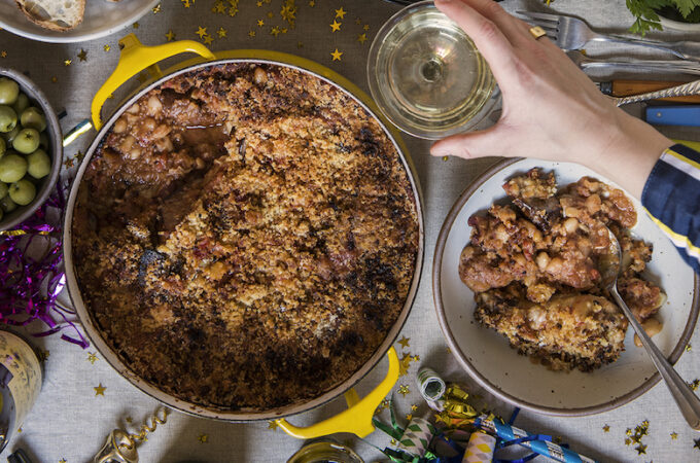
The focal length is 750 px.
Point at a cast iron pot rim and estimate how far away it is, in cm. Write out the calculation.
Location: (193, 405)
Endpoints: (69, 202), (396, 334)
Span in the image = sqrt((396 - 69)**2 + (334 - 202)**2) = 353 px
Physical span ~ 29.9 cm
Depth = focal length * physical span / span in the image = 750 * 29.9 / 353 = 63.5 cm
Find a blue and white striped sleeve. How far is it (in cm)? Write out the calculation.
Location: (676, 200)
Endpoints: (670, 147), (696, 272)
Span in the image = sqrt((696 - 670)**2 + (272 - 147)**2) = 128 px
Physical span ~ 9.6 cm
Depth = focal length * physical span / span in the image = 750 * 9.6 / 128 = 56.2 cm
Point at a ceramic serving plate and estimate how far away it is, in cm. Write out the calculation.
Location: (519, 367)
Endpoints: (434, 258), (673, 361)
Span in the image = sqrt((673 - 434)**2 + (361 - 258)**2) = 260 px
Physical span ~ 23.2 cm
Depth = focal length * physical span / span in the image = 750 * 23.2 / 260 = 66.9 cm
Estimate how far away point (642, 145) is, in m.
0.572
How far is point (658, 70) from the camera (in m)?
0.700
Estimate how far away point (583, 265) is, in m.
0.659
